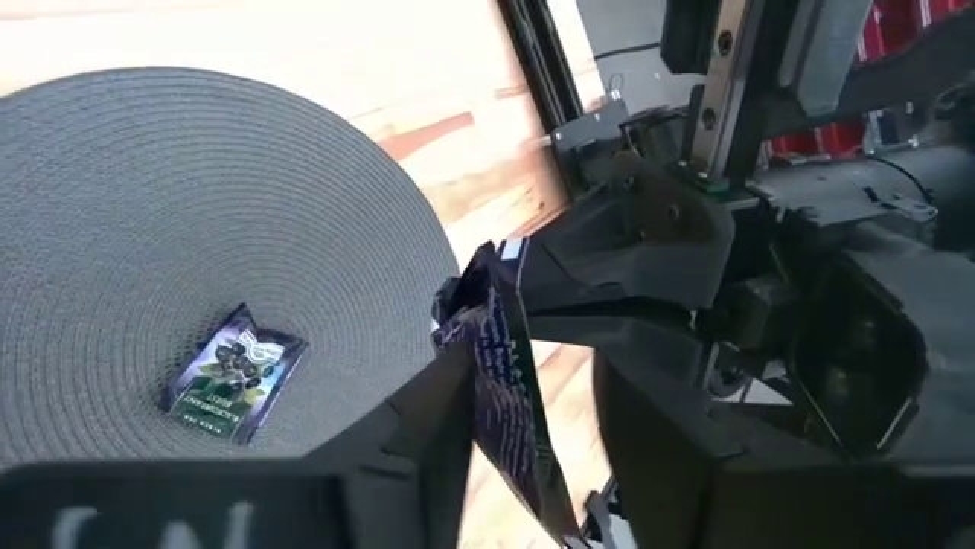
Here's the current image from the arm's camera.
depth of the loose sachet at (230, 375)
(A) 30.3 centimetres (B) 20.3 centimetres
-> (A) 30.3 centimetres
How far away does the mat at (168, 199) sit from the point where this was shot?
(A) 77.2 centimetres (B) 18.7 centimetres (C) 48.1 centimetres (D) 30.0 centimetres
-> (D) 30.0 centimetres
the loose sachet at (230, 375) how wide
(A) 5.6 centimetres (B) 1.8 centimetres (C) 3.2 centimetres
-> (A) 5.6 centimetres
